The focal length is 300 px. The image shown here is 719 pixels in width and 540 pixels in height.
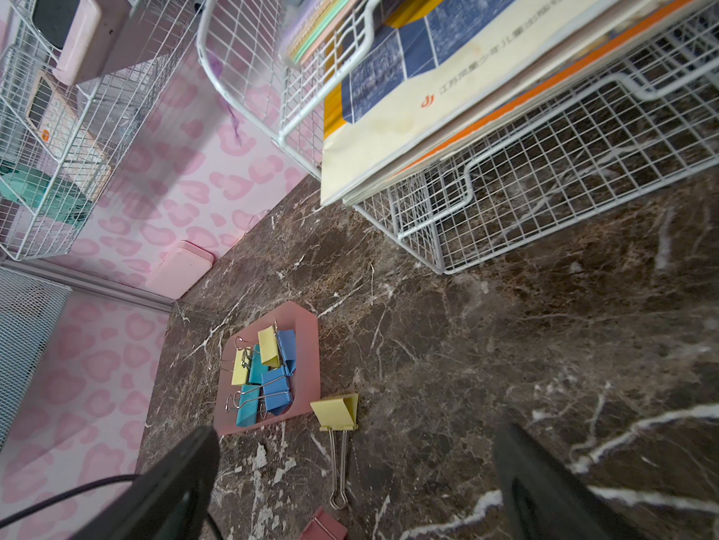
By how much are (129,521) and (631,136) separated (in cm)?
33.5

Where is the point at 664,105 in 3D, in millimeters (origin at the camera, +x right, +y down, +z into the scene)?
(226, -113, 229)

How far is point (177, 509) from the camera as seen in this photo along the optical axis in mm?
77

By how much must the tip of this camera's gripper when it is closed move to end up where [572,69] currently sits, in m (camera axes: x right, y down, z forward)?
(0.086, -0.124, 0.026)

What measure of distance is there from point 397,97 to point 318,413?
0.978 feet

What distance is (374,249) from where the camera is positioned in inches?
15.18

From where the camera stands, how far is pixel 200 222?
668 mm

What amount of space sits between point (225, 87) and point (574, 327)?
0.858 feet

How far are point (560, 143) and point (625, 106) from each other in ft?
0.15

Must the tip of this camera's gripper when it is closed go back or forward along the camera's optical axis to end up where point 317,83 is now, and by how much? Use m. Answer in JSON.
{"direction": "forward", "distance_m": 0.050}

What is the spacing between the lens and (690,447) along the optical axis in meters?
0.17

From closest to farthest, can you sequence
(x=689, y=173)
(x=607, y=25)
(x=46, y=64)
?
(x=607, y=25) → (x=689, y=173) → (x=46, y=64)

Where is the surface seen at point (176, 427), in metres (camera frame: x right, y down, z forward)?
(-0.361, 0.288, 0.582)

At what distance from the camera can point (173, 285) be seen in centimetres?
77.9

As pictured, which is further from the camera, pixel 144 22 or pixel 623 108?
pixel 144 22

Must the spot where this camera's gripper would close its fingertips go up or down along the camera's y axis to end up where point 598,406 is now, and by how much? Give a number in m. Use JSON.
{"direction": "down", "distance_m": 0.031}

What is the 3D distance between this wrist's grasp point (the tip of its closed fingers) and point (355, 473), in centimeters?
24.3

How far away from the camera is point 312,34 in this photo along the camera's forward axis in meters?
0.15

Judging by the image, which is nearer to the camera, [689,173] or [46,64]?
[689,173]

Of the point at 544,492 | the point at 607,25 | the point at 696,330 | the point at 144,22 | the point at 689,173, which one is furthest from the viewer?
the point at 144,22

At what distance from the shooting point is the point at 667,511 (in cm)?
16.7

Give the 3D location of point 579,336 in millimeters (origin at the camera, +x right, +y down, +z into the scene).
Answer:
(156, 44, 218)

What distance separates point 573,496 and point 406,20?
20.4 centimetres

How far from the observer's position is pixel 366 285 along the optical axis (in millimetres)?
373

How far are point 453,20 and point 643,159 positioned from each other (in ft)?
0.62

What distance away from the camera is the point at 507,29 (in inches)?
4.59
